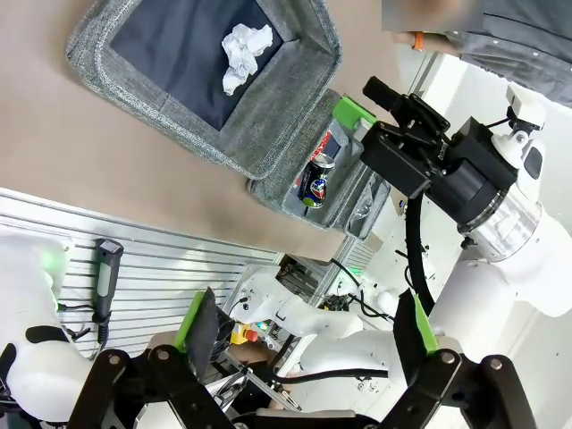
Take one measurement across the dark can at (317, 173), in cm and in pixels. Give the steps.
Physical size ≈ 12.0 cm
Opposite edges: (309, 207), (323, 154)
Size in pixels = sqrt((323 - 309)^2 + (207 - 154)^2) = 55 px
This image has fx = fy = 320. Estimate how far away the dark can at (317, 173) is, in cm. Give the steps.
Distance from the camera = focal length * physical size / size in pixels = 320 * 12.0 / 55 = 69.8 cm
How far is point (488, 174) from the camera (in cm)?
25.4
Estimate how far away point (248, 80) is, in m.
0.416
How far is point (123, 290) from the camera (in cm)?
62.2
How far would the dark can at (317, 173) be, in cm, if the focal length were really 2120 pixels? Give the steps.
Distance from the camera = focal length * physical size / size in pixels = 2120 * 12.0 / 55 = 462.5 cm
